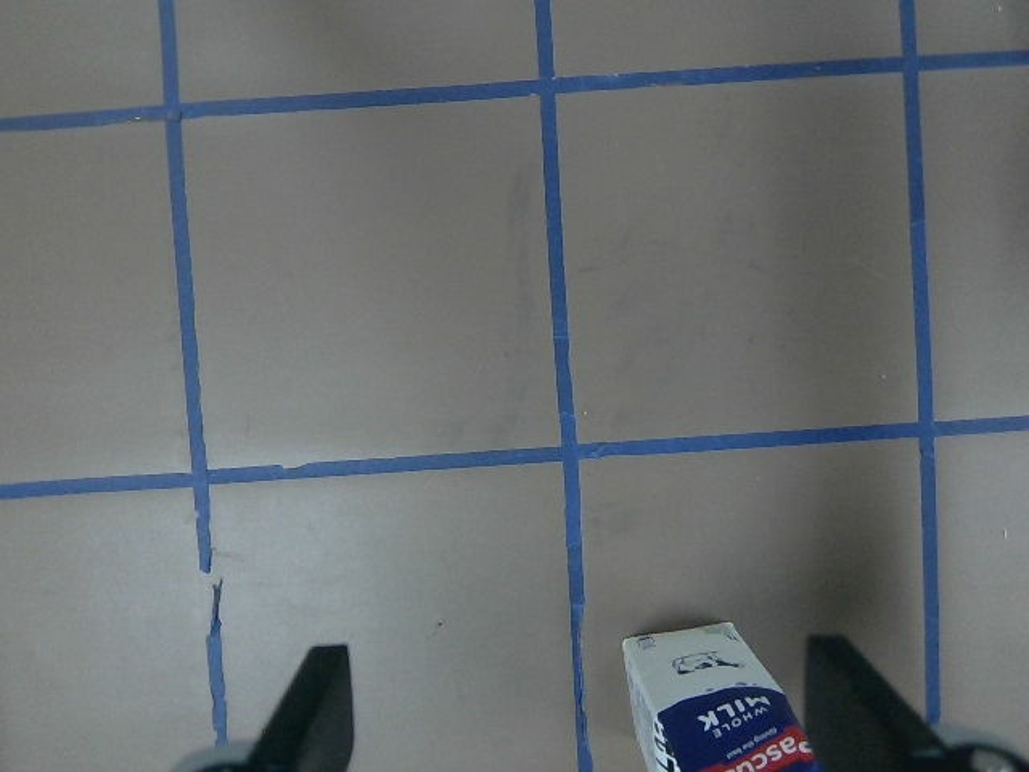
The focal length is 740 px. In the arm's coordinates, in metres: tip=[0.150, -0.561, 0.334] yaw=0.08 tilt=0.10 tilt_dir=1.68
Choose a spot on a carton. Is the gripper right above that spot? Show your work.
Carton: pixel (713, 711)
Spot straight below the gripper: (540, 478)
Offset right in the picture ≈ 0.083 m
Offset up in the picture ≈ -0.107 m
Picture right, in the arm's axes = (cos(yaw), sin(yaw)) = (cos(0.08), sin(0.08)) = (0.997, 0.080)
Picture up, in the arm's axes = (-sin(yaw), cos(yaw)) = (-0.080, 0.997)
Move = offset right × picture right + offset up × picture up = 0.083 × (0.997, 0.080) + (-0.107) × (-0.080, 0.997) = (0.091, -0.100) m
New position = tip + move = (0.150, -0.561) + (0.091, -0.100) = (0.241, -0.661) m
Length of the move = √(0.091² + (-0.100)²) = 0.135 m
Lined up (within 0.02 m)? 0.135 ≥ 0.02, so no
